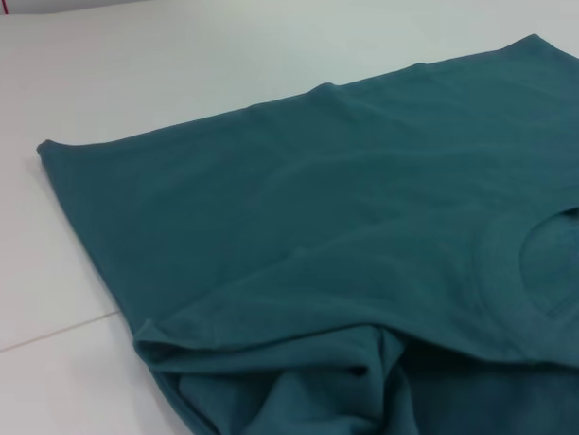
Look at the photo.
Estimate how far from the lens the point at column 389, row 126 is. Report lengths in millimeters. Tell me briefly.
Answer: The depth of the point at column 389, row 126 is 494 mm.
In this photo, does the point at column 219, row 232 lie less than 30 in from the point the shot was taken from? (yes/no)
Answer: yes
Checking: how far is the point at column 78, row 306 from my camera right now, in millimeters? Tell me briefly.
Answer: The point at column 78, row 306 sits 318 mm from the camera.
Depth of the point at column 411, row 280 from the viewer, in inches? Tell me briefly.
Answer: From the lens, the point at column 411, row 280 is about 13.2 in away.
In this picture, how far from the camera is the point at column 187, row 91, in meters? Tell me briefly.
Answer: The point at column 187, row 91 appears at a camera distance of 0.556 m.
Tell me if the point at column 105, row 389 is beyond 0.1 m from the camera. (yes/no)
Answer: yes
